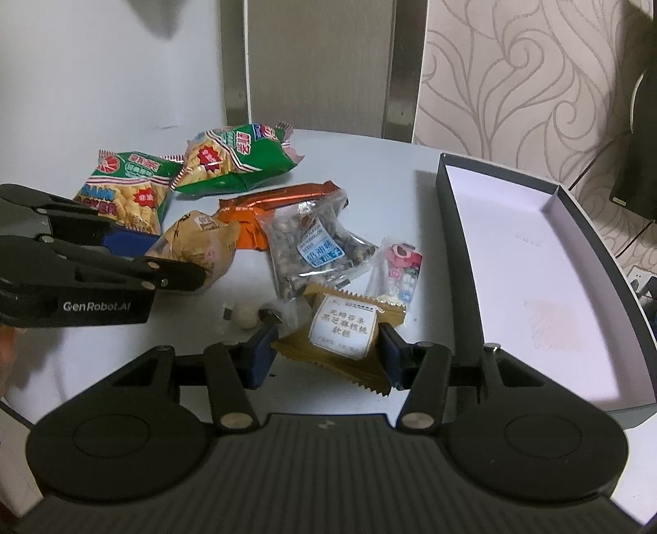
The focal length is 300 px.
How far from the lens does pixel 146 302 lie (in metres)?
0.12

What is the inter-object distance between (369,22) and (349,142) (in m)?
0.22

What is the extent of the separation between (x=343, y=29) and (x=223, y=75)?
0.825ft

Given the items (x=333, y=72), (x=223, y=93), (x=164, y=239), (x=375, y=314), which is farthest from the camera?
(x=223, y=93)

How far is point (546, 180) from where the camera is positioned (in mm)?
305

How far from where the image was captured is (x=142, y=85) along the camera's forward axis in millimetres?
502

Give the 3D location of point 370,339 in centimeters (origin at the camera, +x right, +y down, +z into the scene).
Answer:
(1.9, 3.3, 12.1)

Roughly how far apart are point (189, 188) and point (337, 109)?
1.155ft

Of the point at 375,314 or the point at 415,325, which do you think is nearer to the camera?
the point at 375,314

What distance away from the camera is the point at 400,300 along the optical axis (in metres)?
0.20

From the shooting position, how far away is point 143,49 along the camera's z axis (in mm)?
457

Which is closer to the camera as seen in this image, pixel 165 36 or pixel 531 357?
pixel 531 357

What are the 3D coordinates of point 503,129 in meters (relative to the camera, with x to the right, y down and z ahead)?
(0.346, -0.250, 0.486)

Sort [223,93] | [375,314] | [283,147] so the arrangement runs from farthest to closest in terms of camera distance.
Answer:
[223,93] > [283,147] > [375,314]

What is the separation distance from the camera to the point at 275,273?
0.21m

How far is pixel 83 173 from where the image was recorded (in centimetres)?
39.3

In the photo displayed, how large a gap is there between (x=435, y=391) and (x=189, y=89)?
751 millimetres

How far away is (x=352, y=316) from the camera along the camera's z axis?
0.416 ft

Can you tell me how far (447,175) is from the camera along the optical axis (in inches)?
11.22

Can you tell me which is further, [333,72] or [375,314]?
[333,72]

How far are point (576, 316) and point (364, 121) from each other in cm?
46.2

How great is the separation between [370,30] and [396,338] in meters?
0.50

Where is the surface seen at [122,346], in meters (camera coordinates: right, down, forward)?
(-0.142, 0.061, 0.174)
